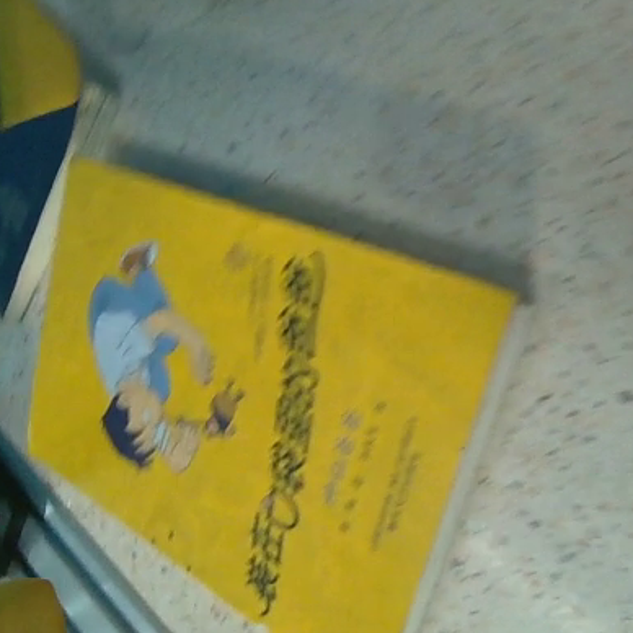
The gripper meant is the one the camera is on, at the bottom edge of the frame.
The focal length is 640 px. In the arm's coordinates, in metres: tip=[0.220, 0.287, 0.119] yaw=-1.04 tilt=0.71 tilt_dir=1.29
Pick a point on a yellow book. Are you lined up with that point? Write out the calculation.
Yellow book: at (270, 418)
Going straight down, the gripper lands at: (569, 503)
Gap right in the picture: about -0.100 m
Gap up in the picture: about 0.025 m
Picture right, in the arm's axes = (cos(yaw), sin(yaw)) = (cos(-1.04), sin(-1.04)) = (0.506, -0.862)
Picture up, in the arm's axes = (-sin(yaw), cos(yaw)) = (0.862, 0.506)
Move = gap right * picture right + gap up * picture up = -0.100 * (0.506, -0.862) + 0.025 * (0.862, 0.506) = (-0.029, 0.099) m
New position = tip + move = (0.220, 0.287) + (-0.029, 0.099) = (0.191, 0.386) m
Distance to move = sqrt((-0.029)^2 + 0.099^2) = 0.103 m
Lined up (within 0.02 m)? 0.103 >= 0.02, so no
